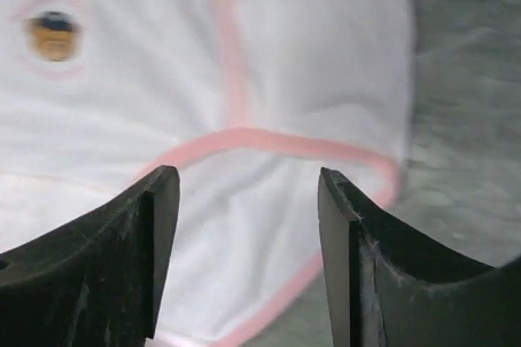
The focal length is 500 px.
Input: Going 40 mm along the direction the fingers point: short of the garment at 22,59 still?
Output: Yes.
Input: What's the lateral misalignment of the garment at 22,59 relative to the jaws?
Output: Left by 10.9 cm.
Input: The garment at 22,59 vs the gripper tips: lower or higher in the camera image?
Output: Higher.
